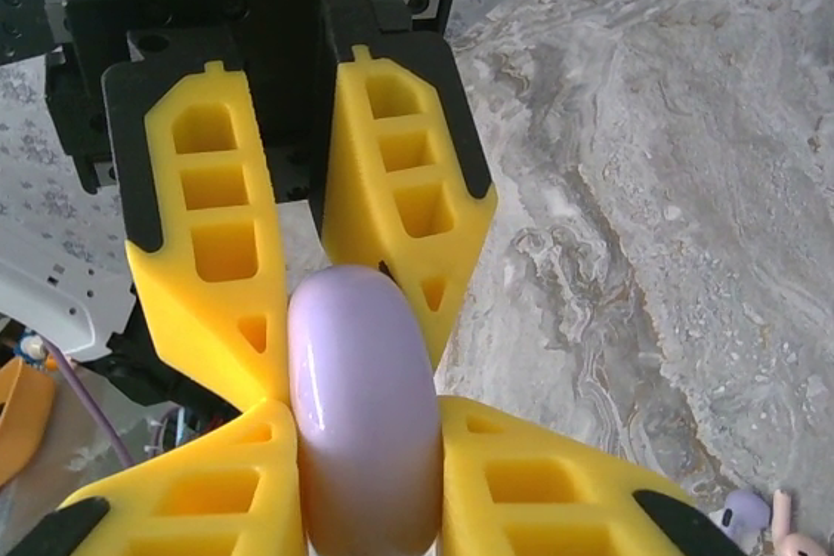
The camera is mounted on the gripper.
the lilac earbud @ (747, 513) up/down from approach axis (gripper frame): down 15.6 cm
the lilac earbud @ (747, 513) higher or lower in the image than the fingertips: lower
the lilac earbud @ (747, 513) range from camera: 25.2 cm
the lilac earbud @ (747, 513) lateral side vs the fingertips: right
